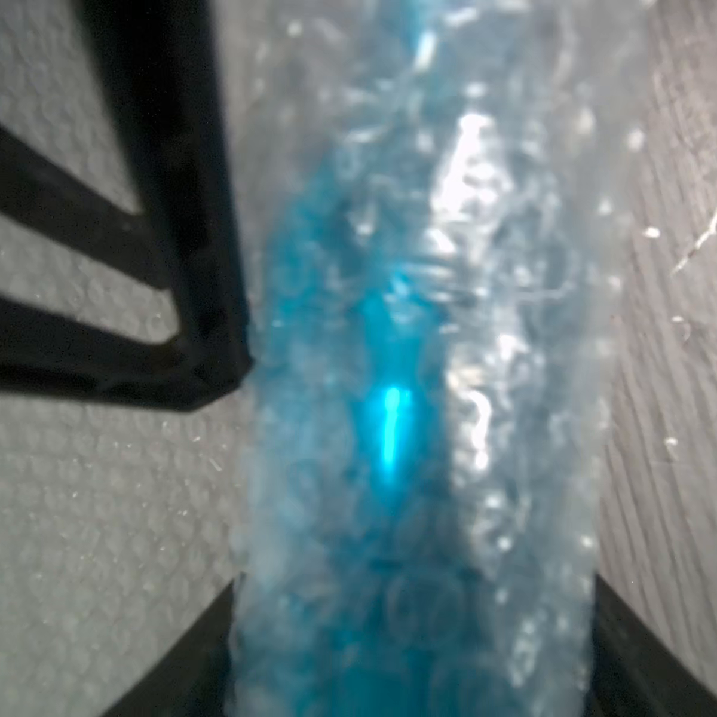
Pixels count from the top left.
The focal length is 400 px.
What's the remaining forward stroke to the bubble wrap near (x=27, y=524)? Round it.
4cm
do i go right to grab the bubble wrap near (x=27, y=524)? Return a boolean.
false
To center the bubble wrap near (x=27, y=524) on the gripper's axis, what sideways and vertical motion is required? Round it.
13cm left, 3cm down
